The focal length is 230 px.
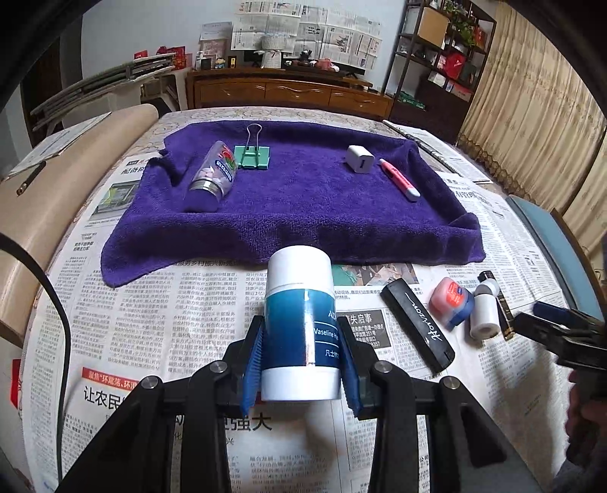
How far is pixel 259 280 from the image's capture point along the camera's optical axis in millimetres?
164

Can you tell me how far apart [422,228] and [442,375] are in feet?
0.387

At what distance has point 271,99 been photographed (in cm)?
159.5

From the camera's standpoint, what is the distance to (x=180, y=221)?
0.142m

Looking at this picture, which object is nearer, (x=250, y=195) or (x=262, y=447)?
(x=262, y=447)

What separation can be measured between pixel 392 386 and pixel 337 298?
0.330ft

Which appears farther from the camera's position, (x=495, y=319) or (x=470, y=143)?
(x=470, y=143)

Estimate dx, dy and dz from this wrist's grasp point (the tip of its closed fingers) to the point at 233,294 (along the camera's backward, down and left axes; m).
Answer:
(-0.024, -0.014, 0.045)

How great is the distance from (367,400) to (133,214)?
0.184 metres

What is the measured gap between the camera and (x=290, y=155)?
0.908 feet

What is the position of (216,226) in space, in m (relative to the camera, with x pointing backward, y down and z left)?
(-0.146, -0.024, 0.055)

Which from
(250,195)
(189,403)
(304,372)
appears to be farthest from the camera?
(250,195)

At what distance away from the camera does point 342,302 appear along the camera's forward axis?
0.162 m

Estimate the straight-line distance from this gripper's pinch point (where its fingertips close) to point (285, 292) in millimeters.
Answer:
38

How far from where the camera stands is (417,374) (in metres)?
0.134

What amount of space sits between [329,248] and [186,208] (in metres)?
0.128

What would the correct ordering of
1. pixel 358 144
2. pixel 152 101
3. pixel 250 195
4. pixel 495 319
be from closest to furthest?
1. pixel 495 319
2. pixel 250 195
3. pixel 358 144
4. pixel 152 101

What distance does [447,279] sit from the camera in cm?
16.7

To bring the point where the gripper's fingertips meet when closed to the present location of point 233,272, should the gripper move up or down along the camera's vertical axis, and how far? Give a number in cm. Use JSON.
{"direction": "up", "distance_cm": 2.9}

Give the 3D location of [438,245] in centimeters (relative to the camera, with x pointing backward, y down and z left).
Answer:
(-18.1, -1.7, -12.3)

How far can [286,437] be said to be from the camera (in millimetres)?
104

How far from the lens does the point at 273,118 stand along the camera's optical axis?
38.5 centimetres

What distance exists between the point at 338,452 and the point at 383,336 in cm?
8.4

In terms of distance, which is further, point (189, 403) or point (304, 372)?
point (304, 372)

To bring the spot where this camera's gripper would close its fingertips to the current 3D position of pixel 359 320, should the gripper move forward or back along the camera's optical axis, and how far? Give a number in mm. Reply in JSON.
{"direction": "forward", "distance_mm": 25}

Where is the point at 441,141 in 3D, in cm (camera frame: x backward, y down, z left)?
(-51.5, -35.5, -41.1)

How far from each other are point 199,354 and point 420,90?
2.927 meters
